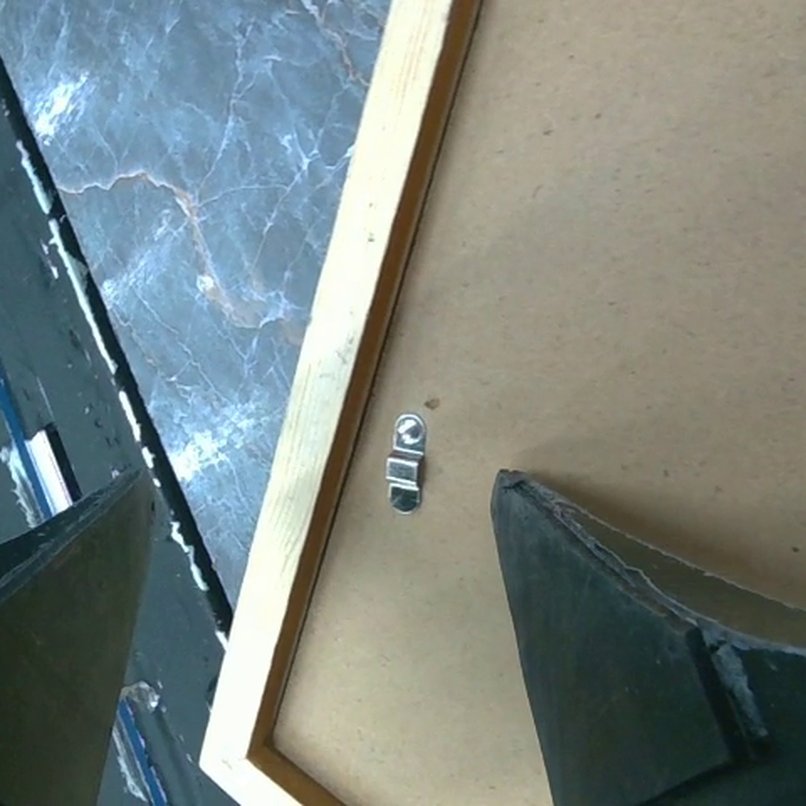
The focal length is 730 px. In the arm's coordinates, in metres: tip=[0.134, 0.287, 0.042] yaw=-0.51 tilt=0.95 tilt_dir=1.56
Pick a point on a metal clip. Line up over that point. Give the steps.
Metal clip: pixel (408, 437)
Spot straight below the gripper: (381, 468)
Error right in the picture ~ 0.006 m
Error up in the picture ~ 0.008 m
Picture right, in the arm's axes = (cos(yaw), sin(yaw)) = (cos(-0.51), sin(-0.51)) = (0.873, -0.488)
Picture up, in the arm's axes = (-sin(yaw), cos(yaw)) = (0.488, 0.873)
Move = error right * picture right + error up * picture up = 0.006 * (0.873, -0.488) + 0.008 * (0.488, 0.873) = (0.009, 0.004) m
Goal = tip + move = (0.134, 0.287) + (0.009, 0.004) = (0.143, 0.291) m
Length of the move = sqrt(0.009**2 + 0.004**2) = 0.010 m
Lined up before moving (within 0.02 m)? 0.010 < 0.02, so yes
